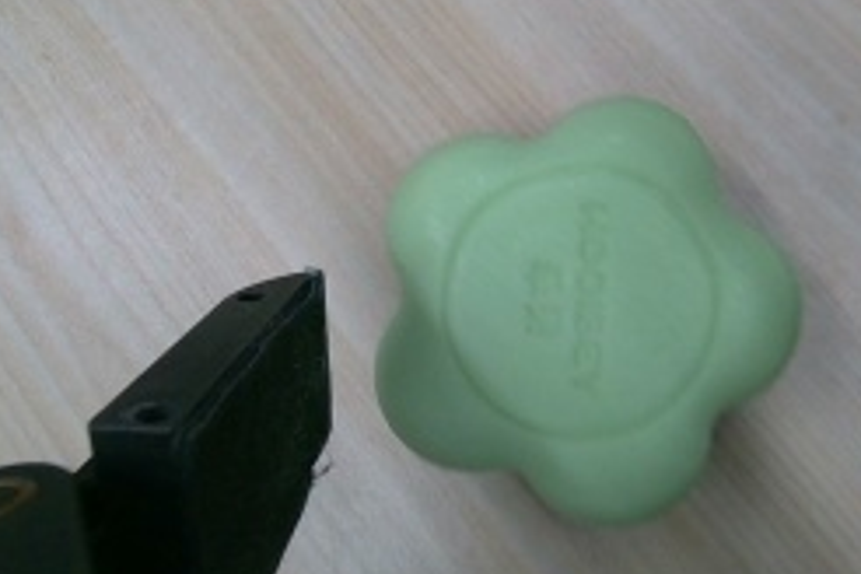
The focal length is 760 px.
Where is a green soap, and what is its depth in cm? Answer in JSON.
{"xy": [596, 320], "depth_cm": 10.8}
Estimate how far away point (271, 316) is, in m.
0.081
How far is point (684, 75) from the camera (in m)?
0.147
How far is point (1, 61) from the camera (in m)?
0.152
